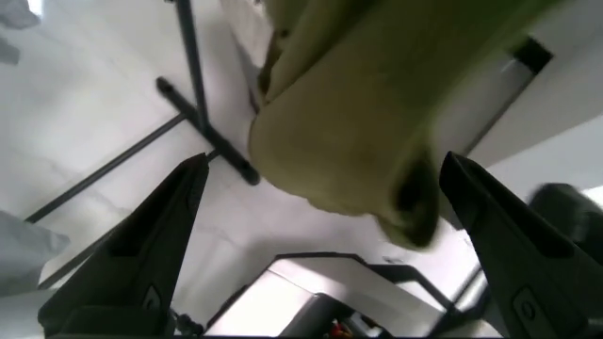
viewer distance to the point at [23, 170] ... 72.7 cm
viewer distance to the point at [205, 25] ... 97.2 cm
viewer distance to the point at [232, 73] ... 92.2 cm
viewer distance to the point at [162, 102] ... 86.4 cm
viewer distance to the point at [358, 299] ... 54.0 cm
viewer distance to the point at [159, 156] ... 81.0 cm
